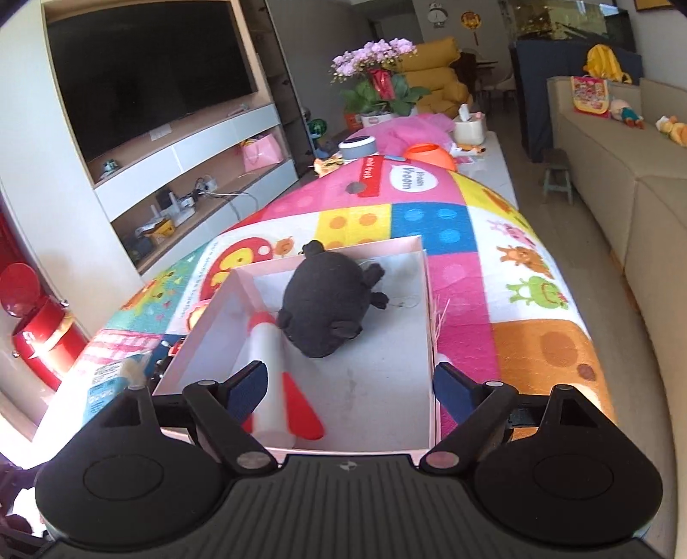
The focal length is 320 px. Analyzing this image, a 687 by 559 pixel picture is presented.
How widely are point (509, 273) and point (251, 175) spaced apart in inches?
93.03

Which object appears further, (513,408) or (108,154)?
(108,154)

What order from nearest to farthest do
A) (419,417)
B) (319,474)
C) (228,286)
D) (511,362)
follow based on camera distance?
(319,474) → (419,417) → (511,362) → (228,286)

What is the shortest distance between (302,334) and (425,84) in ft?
7.765

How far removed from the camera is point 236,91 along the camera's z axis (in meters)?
2.022

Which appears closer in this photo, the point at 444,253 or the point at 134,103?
the point at 444,253

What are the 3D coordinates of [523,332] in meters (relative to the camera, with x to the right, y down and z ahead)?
(0.147, 0.036, 0.239)

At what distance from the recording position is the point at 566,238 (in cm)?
112.1

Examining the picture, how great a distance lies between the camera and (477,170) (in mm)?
862

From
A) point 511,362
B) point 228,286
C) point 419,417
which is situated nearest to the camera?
point 419,417

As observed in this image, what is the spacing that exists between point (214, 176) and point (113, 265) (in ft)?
3.825

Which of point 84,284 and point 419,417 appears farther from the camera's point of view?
point 84,284

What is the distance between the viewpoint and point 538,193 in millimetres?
1467

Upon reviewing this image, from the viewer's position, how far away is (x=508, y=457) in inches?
2.07

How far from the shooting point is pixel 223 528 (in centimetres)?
3.6

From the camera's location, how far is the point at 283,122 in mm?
2521

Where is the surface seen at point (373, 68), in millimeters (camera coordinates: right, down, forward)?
(103, -913, 1095)

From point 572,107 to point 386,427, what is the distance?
78.93 inches

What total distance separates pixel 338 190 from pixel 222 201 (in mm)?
1781

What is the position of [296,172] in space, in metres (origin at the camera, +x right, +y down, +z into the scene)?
(-0.462, -1.034, 2.673)

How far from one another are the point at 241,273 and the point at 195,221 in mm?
1728

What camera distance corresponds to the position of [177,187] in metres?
1.896

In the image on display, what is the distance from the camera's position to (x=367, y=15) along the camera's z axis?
13.073 feet
